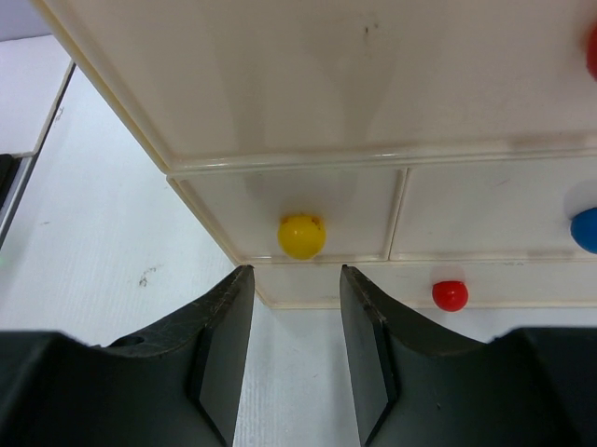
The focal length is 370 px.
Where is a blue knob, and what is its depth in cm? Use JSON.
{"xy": [588, 230], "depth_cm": 13.4}
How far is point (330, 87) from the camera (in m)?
0.089
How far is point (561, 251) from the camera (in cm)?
16.4
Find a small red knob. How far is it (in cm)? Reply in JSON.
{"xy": [450, 295], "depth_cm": 20.1}
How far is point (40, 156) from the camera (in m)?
0.362
